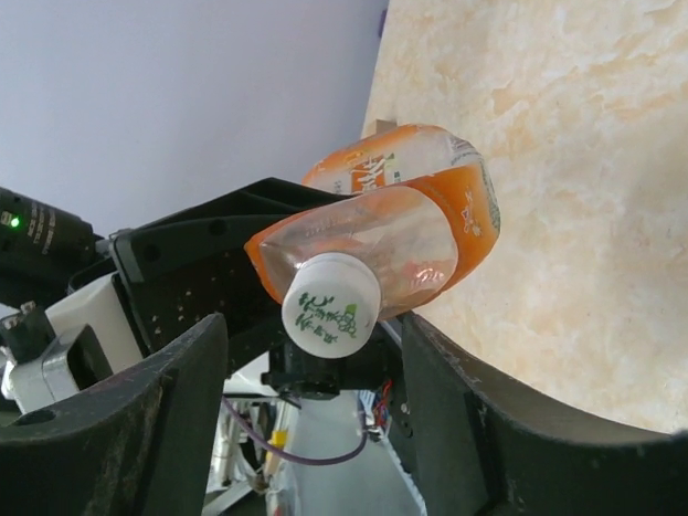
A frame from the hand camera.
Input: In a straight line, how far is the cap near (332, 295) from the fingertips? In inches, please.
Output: 0.4 in
